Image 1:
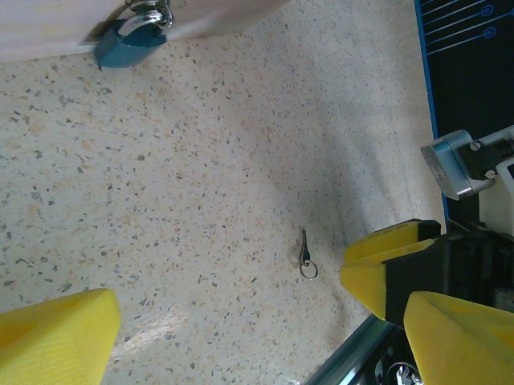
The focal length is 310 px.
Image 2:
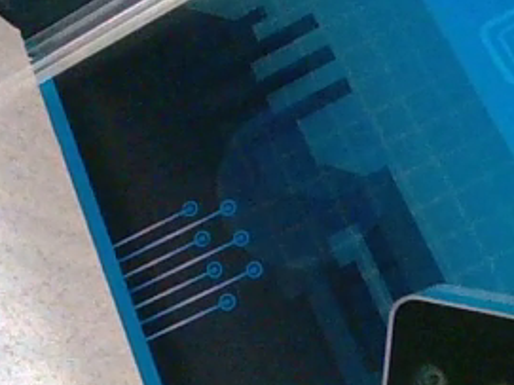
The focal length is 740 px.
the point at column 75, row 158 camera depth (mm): 835
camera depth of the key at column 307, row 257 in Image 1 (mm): 260
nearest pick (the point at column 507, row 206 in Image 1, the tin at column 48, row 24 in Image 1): tin at column 48, row 24 in Image 1
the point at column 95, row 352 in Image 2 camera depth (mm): 629
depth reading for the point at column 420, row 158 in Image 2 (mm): 741
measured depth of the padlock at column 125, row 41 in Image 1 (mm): 122
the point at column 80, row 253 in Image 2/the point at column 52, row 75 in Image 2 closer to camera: point at column 80, row 253 in Image 2
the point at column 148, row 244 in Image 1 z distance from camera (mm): 164
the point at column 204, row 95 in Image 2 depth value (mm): 826
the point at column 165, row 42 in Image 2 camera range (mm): 856
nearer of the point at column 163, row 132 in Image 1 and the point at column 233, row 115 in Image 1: point at column 163, row 132 in Image 1
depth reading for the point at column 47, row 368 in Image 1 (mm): 64
